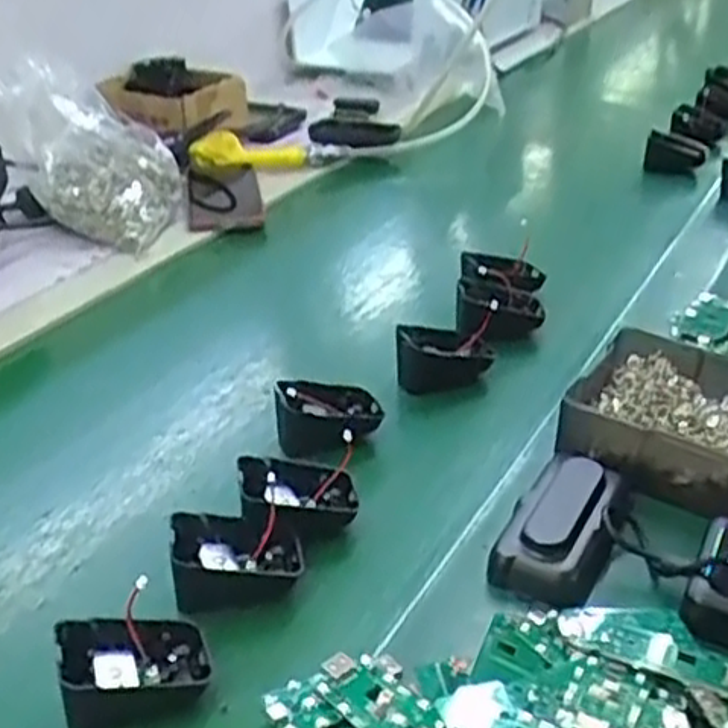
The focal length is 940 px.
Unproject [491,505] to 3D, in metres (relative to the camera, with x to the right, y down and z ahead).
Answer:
(0.073, 0.081, 0.542)

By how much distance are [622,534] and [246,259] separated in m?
0.556

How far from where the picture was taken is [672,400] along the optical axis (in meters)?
0.612

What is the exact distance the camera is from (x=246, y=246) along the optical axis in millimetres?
962

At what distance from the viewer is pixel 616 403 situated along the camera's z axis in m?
0.613

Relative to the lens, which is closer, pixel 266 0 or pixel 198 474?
pixel 198 474

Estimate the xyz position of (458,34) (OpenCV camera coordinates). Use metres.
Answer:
(0.132, -0.463, 1.323)

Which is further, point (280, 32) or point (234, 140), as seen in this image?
point (280, 32)

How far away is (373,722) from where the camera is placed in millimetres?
403

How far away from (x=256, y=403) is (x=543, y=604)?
26.9 cm

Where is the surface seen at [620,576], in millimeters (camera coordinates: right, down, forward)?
(137, 113, 503)

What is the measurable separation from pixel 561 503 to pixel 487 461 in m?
0.108

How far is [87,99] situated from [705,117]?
2.437 feet

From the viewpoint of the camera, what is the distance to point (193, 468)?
59.7 centimetres

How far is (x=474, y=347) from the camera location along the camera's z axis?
688mm

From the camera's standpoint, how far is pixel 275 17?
1.454 m

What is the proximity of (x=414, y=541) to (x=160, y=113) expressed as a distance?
0.738 meters

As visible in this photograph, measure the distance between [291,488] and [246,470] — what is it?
0.030 meters

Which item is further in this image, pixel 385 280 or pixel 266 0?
pixel 266 0

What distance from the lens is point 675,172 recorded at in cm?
107.8

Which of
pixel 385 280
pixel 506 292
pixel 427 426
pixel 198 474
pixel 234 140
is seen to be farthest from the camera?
pixel 234 140

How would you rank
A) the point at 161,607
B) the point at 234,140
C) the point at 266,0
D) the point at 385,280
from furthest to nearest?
1. the point at 266,0
2. the point at 234,140
3. the point at 385,280
4. the point at 161,607

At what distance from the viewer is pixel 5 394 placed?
2.816ft
